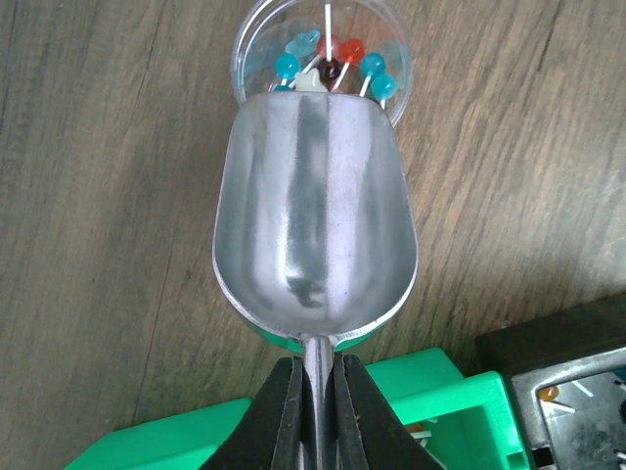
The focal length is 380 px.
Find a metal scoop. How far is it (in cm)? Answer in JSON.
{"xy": [316, 240], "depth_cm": 11.4}
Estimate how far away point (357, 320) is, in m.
0.099
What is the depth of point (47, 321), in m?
0.253
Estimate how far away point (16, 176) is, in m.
0.253
